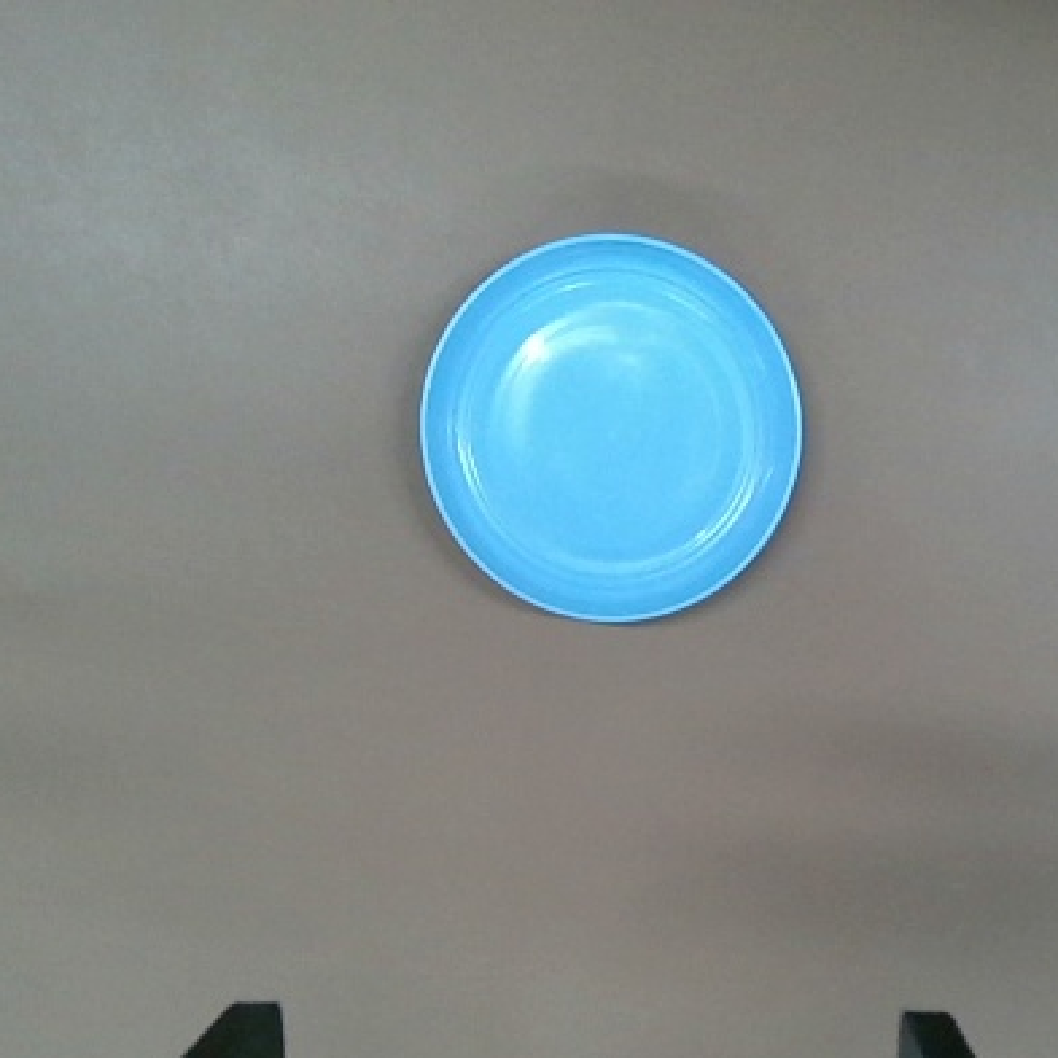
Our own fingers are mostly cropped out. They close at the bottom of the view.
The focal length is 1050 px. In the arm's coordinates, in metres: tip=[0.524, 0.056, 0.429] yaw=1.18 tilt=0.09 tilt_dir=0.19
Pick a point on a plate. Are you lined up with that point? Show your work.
Plate: at (612, 397)
Going straight down, the gripper lands at: (604, 615)
Error right in the picture: about 0.007 m
Error up in the picture: about 0.117 m
Picture right, in the arm's axes = (cos(yaw), sin(yaw)) = (cos(1.18), sin(1.18)) = (0.381, 0.925)
Picture up, in the arm's axes = (-sin(yaw), cos(yaw)) = (-0.925, 0.381)
Move = error right * picture right + error up * picture up = 0.007 * (0.381, 0.925) + 0.117 * (-0.925, 0.381) = (-0.106, 0.051) m
Target = tip + move = (0.524, 0.056) + (-0.106, 0.051) = (0.418, 0.107) m
Distance to move = sqrt((-0.106)^2 + 0.051^2) = 0.118 m
Lined up (within 0.02 m)? 0.118 >= 0.02, so no
